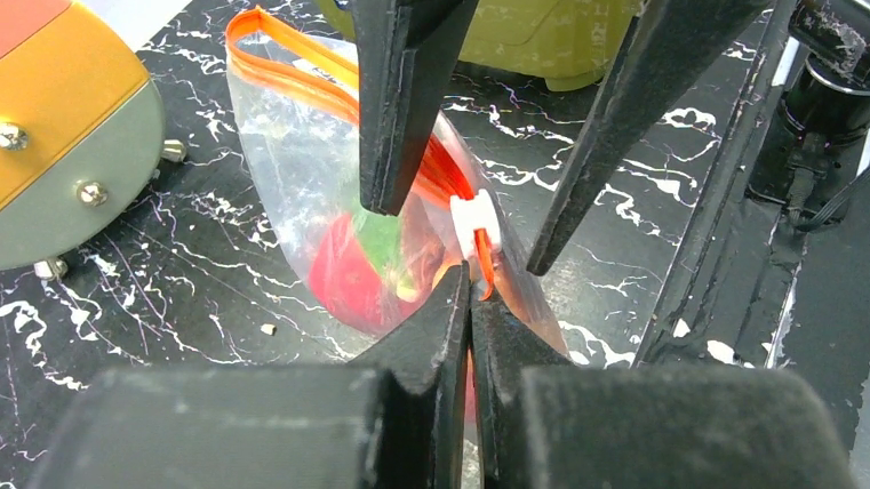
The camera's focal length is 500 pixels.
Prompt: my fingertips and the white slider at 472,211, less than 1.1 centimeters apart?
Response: No.

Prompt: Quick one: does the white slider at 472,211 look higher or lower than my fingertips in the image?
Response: Higher.

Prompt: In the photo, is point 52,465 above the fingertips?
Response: No.

